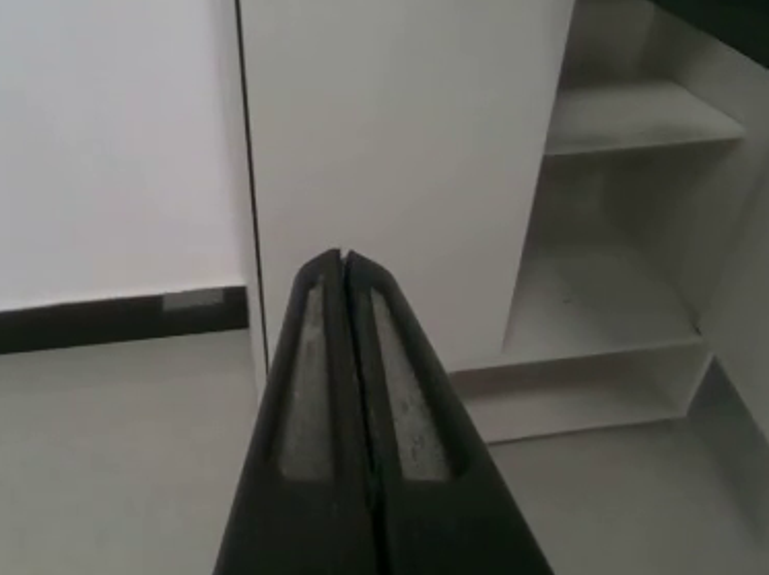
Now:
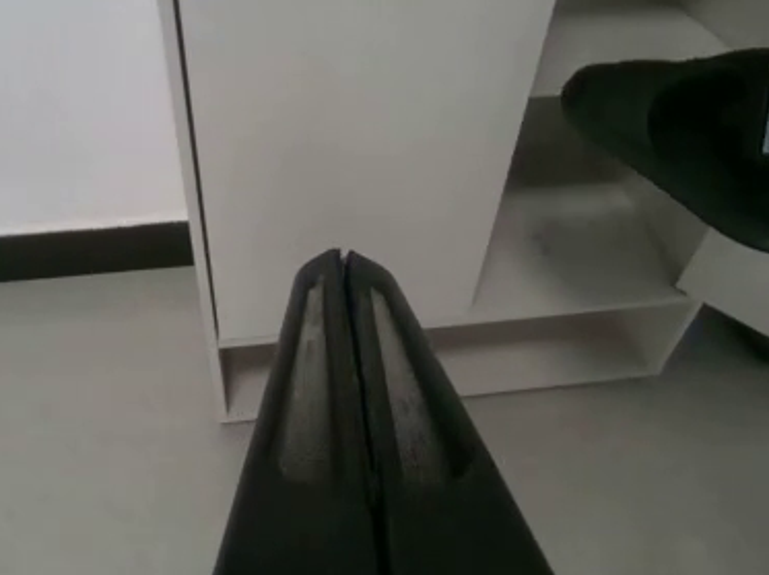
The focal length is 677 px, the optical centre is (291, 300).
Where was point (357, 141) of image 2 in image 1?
[400, 193]
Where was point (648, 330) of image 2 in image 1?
[671, 374]
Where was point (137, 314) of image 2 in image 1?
[186, 372]
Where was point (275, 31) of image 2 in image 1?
[332, 100]
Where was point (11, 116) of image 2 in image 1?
[78, 192]
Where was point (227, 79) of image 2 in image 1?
[291, 141]
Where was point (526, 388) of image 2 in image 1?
[560, 432]
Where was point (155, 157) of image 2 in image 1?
[205, 227]
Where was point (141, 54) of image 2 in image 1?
[195, 135]
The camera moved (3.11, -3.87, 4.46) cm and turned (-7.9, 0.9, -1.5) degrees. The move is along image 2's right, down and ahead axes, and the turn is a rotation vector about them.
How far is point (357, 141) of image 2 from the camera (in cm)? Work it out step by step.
Match in image 1: (400, 193)
Lens distortion: small
With the camera's turn undone = (400, 193) rotated by (7.9, -0.9, 1.5) degrees = (396, 98)
Disparity in y = 98 − 141 = -43 px
Pixels from centre = 98 − 300 = -202 px
Depth = (focal length × move down − pixels from centre × move ahead) ÷ disparity = (677 × (-3.87) − (-202) × 4.46) ÷ (-43) = (-2619.99 − (-900.92)) ÷ (-43) = -1719.07 ÷ (-43) = 40.0 cm
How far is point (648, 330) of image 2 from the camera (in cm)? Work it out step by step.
Match in image 1: (671, 374)
Lens distortion: small
With the camera's turn undone = (671, 374) rotated by (7.9, -0.9, 1.5) degrees = (654, 290)
Disparity in y = 290 − 330 = -40 px
Pixels from centre = 290 − 300 = -10 px
Depth = (focal length × move down − pixels from centre × move ahead) ÷ disparity = (677 × (-3.87) − (-10) × 4.46) ÷ (-40) = (-2619.99 − (-44.6)) ÷ (-40) = -2575.39 ÷ (-40) = 64.4 cm
